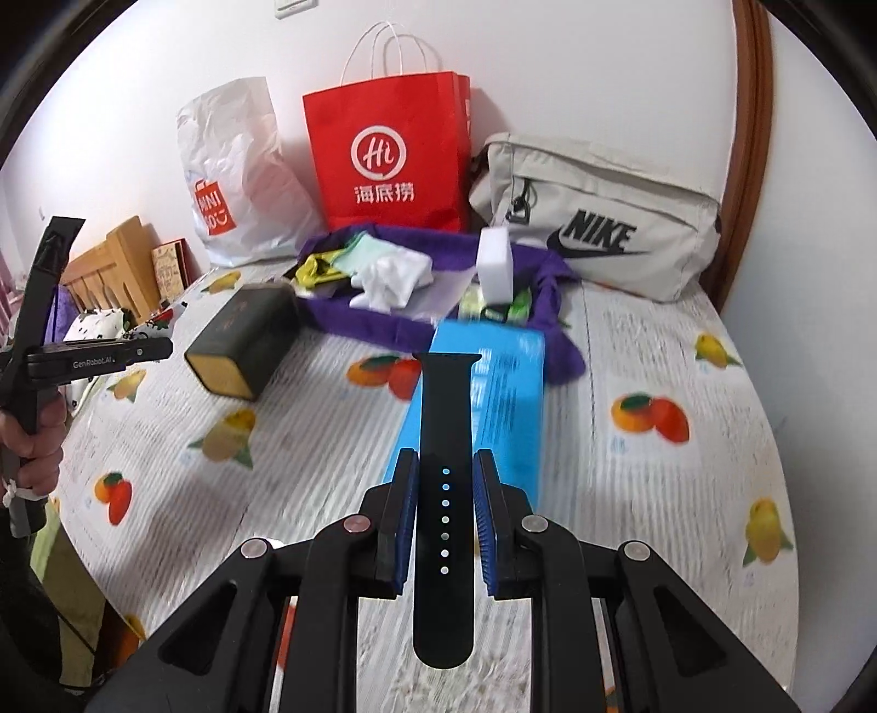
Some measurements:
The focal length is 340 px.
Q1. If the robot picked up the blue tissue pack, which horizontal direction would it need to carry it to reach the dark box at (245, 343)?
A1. Left

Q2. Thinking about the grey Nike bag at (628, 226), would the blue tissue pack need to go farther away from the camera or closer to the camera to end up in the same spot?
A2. Farther

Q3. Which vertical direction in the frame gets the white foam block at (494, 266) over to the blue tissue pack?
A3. Down

